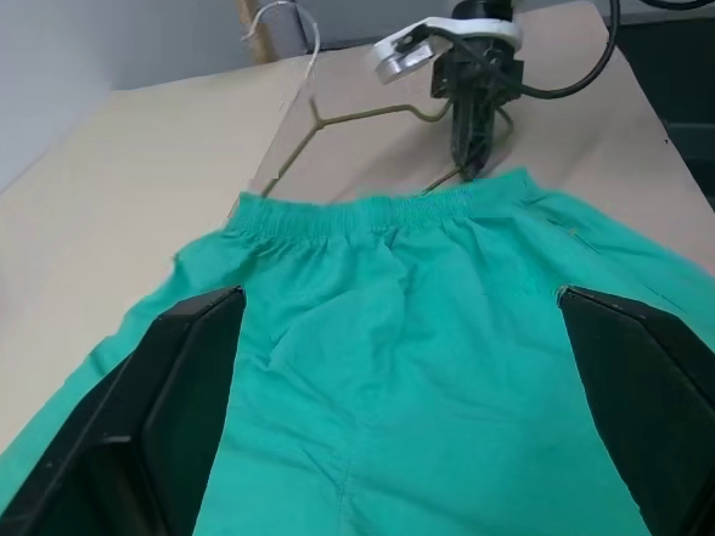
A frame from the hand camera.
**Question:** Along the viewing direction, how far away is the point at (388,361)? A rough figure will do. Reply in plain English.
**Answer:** The point at (388,361) sits 28 cm from the camera.

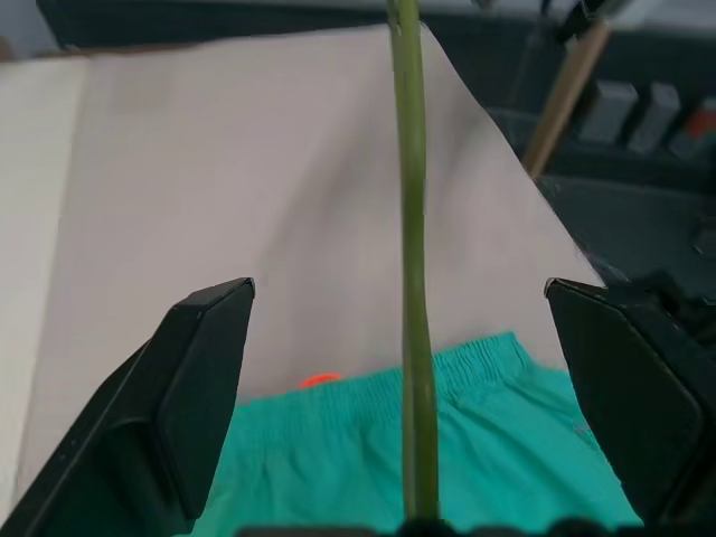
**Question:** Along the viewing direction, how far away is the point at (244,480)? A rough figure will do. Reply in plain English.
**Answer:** The point at (244,480) sits 22 cm from the camera.

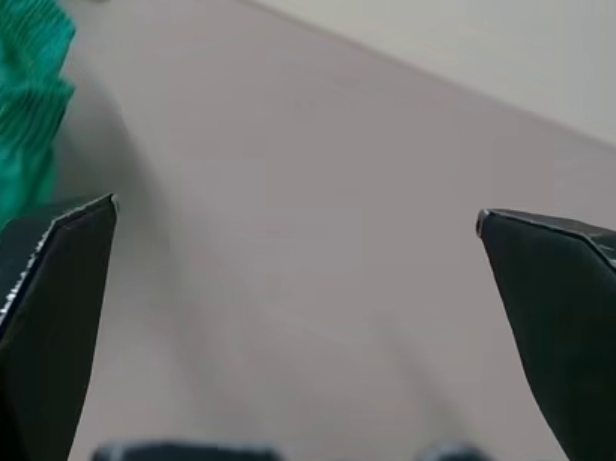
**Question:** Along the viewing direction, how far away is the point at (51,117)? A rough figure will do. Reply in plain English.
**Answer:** The point at (51,117) sits 17 cm from the camera.

